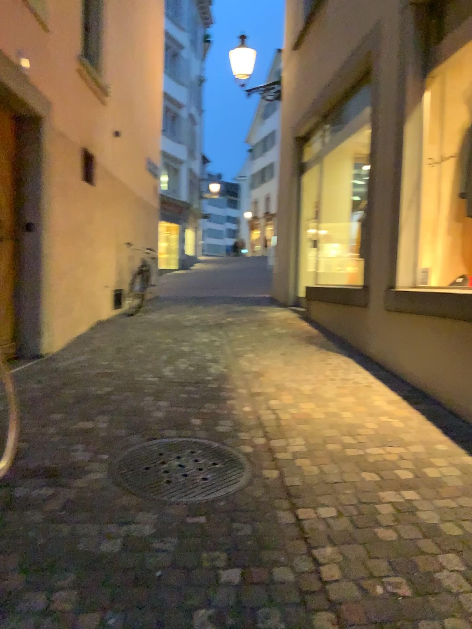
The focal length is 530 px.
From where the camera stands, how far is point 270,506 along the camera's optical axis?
2.34 metres

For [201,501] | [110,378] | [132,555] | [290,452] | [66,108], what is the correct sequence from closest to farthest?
[132,555]
[201,501]
[290,452]
[110,378]
[66,108]

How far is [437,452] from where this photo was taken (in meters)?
2.88

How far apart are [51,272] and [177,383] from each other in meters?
1.58

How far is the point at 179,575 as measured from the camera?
182 centimetres

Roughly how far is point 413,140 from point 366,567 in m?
3.56

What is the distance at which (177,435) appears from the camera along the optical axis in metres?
3.07

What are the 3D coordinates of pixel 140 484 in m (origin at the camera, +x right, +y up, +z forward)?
(-0.45, -0.83, 2.47)

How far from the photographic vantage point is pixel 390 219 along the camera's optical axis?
447cm

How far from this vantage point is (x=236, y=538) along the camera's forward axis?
2.07 metres

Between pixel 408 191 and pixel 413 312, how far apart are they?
44.8 inches

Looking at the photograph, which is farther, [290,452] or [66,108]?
[66,108]

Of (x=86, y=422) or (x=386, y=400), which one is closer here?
(x=86, y=422)

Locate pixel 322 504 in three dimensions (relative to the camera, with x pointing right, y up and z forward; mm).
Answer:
(392, -883, 2365)

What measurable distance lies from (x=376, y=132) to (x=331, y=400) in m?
2.33

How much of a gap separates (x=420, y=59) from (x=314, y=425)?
3166 mm

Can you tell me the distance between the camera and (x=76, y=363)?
4348 millimetres

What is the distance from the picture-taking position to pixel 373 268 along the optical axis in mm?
4543

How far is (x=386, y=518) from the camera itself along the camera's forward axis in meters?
2.24

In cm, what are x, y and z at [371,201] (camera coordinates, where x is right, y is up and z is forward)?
(118, 92, 455)

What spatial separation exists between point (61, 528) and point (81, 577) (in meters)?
0.33

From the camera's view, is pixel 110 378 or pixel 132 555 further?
pixel 110 378

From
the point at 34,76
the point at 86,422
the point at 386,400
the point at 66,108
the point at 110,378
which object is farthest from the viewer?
the point at 66,108
